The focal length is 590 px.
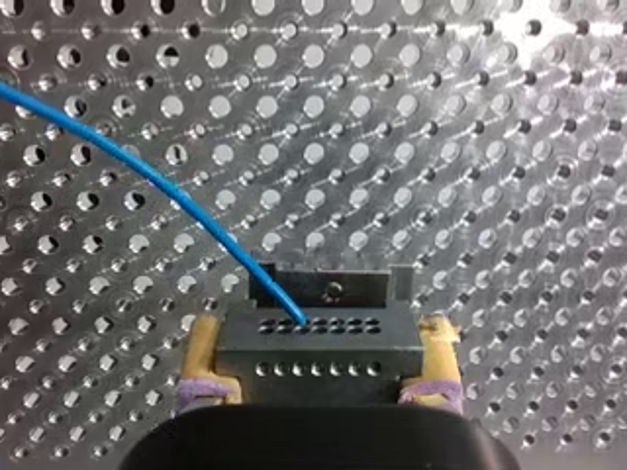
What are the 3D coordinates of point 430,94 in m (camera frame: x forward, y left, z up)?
(0.252, -0.049, 0.059)

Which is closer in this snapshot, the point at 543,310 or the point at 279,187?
the point at 279,187

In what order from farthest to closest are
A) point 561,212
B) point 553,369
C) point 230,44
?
point 553,369, point 561,212, point 230,44

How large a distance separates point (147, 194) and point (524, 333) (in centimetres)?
18.9

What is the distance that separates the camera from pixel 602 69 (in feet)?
0.82

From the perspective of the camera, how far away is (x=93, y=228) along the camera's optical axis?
26.5cm

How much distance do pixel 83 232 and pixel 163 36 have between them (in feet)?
0.30

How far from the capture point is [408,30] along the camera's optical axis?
244 mm

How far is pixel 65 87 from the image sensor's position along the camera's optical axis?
9.71 inches

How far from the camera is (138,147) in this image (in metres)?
0.26

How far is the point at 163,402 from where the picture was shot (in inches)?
11.47

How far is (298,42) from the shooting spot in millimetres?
244

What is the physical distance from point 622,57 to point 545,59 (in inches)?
1.27

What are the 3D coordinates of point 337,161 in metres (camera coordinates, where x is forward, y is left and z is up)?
(0.259, -0.011, 0.032)

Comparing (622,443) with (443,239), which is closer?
(443,239)

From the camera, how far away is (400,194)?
0.872 ft

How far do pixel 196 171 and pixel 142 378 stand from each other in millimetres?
107

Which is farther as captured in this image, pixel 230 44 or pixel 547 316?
pixel 547 316

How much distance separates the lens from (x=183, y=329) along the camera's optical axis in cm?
27.9

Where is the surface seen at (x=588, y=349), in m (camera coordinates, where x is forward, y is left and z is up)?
(0.289, -0.135, -0.056)

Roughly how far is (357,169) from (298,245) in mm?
44

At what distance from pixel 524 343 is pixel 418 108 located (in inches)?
4.97

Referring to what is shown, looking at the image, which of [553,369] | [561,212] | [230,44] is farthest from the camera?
[553,369]
